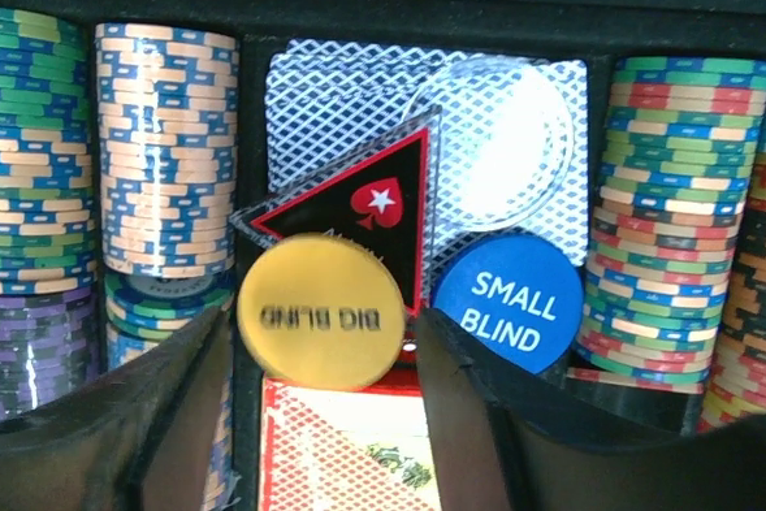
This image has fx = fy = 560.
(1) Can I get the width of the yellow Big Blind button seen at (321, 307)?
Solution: 4.5 centimeters
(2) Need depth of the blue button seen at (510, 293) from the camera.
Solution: 17.1 centimeters
